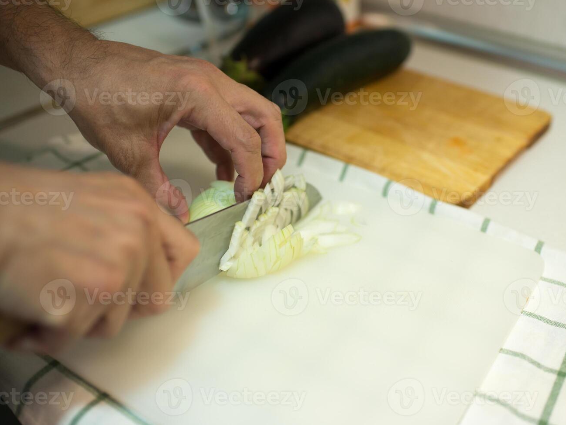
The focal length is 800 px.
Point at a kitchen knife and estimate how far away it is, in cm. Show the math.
Position in the image: (219, 241)
Edges: (175, 284), (307, 183)
Size in pixels = √((307 − 175)² + (284 − 183)²) = 166 px
True size ≈ 11.0 cm
Distance from the camera = focal length × true size / size in pixels = 800 × 11.0 / 166 = 53.0 cm
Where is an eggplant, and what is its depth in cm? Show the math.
Position in the image: (336, 70)
Edges: (271, 99), (408, 36)
Size in pixels = √((408 − 271)² + (99 − 36)²) = 151 px
True size ≈ 13.6 cm
Distance from the camera = focal length × true size / size in pixels = 800 × 13.6 / 151 = 72.1 cm
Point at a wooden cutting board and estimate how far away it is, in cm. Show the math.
Position in the image: (425, 135)
Edges: (292, 127), (544, 131)
Size in pixels = √((544 − 292)² + (131 − 127)²) = 252 px
True size ≈ 21.3 cm
Distance from the camera = focal length × true size / size in pixels = 800 × 21.3 / 252 = 67.6 cm
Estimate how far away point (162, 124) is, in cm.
53.6
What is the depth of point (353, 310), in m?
0.522
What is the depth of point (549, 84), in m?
0.773
